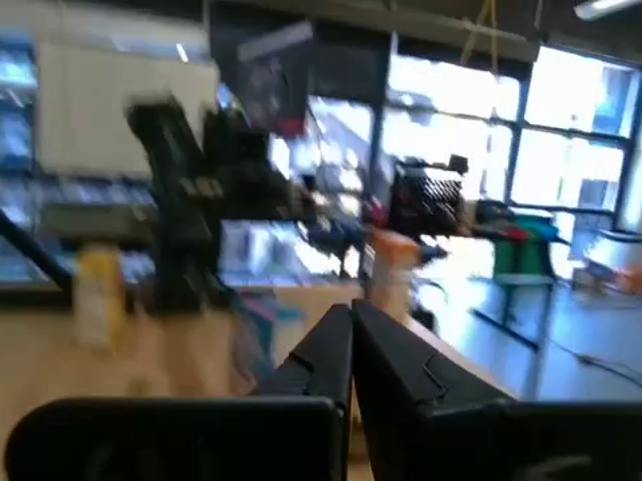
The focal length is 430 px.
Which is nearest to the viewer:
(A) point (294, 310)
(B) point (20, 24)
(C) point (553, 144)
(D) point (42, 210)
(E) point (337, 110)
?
(A) point (294, 310)

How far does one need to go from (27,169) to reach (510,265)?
357.9cm

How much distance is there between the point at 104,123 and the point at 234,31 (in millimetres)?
1170

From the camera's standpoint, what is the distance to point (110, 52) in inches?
106.63

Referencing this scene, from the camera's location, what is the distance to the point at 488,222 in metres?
2.999

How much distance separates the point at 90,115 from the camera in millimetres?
2754

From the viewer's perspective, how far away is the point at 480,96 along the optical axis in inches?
155.27

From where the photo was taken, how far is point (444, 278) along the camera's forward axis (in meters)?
3.959

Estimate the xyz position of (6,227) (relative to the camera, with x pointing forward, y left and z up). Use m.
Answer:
(0.635, 0.473, 0.019)

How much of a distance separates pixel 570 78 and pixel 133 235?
449.9 centimetres

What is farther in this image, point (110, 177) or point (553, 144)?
point (553, 144)

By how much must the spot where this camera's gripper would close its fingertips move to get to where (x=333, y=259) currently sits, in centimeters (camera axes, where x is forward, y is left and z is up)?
(309.0, -8.3, -12.3)

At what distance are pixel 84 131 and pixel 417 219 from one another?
219.3 cm

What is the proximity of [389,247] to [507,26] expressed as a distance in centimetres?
404.7

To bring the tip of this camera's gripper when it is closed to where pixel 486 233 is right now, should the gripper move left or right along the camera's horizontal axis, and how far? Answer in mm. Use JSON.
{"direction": "right", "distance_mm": 1042}

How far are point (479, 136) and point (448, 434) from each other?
433.0 centimetres

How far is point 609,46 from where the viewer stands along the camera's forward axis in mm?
4172

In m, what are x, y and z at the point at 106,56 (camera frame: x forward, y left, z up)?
(2.707, 1.365, 1.169)

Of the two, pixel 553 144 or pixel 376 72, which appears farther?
pixel 553 144

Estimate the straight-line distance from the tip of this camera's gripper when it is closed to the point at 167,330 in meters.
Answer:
0.610

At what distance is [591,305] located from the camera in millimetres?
4164

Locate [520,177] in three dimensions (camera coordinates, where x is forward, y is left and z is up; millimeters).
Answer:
(4261, -1948, 621)

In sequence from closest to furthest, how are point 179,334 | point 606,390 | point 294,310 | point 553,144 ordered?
point 294,310, point 179,334, point 606,390, point 553,144

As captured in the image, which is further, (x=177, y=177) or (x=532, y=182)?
(x=532, y=182)

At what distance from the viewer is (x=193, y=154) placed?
0.693 m

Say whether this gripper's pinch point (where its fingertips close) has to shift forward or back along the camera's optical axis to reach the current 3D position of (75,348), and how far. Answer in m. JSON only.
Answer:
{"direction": "forward", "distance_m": 0.456}

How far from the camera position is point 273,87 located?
1.323 meters
